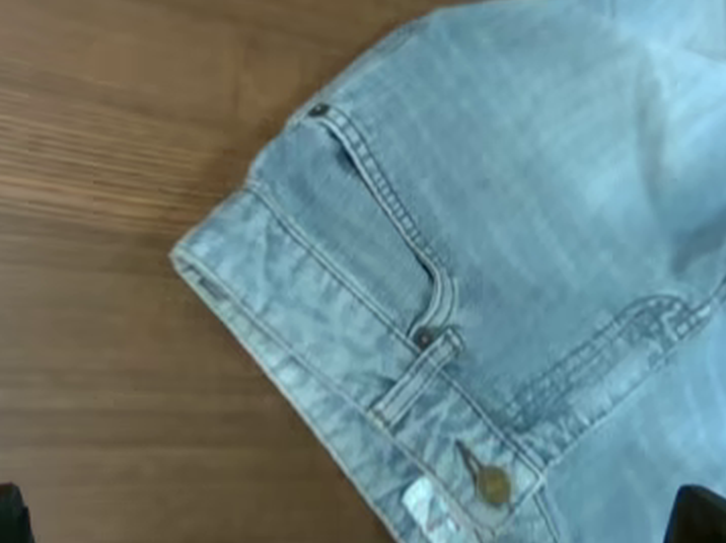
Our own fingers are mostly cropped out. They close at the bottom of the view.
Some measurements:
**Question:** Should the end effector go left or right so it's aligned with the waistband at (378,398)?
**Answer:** Going by the photo, right.

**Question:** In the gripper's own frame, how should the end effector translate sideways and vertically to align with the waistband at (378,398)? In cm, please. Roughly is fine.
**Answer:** Shift 1 cm to the right and 10 cm down.

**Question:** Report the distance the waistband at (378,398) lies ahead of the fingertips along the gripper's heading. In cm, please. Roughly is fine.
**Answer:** About 16 cm, forward only.

